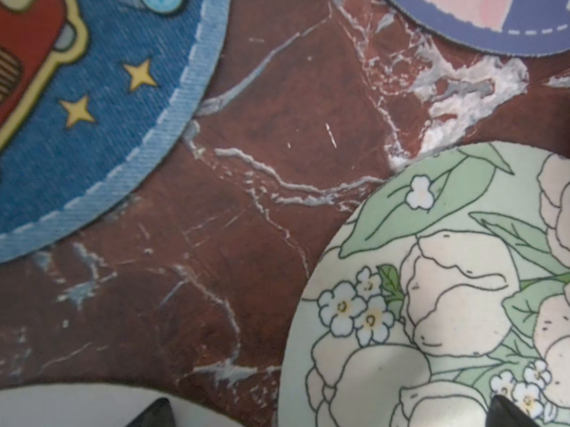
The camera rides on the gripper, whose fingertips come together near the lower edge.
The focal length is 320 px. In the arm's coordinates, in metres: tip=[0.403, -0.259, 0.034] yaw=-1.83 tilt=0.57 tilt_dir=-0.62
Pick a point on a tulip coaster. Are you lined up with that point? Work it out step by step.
Tulip coaster: pixel (460, 303)
Where the gripper would land: (320, 389)
Gap right in the image ≈ 0.053 m
Gap up in the image ≈ 0.025 m
Image right, in the arm's axes = (cos(yaw), sin(yaw)) = (cos(-1.83), sin(-1.83)) = (-0.256, -0.967)
Image up, in the arm's axes = (-sin(yaw), cos(yaw)) = (0.967, -0.256)
Move = gap right × image right + gap up × image up = 0.053 × (-0.256, -0.967) + 0.025 × (0.967, -0.256) = (0.011, -0.058) m
Goal = tip + move = (0.403, -0.259) + (0.011, -0.058) = (0.414, -0.317) m
Distance to move = √(0.011² + (-0.058)²) = 0.059 m
Lined up (within 0.02 m)? 0.059 ≥ 0.02, so no
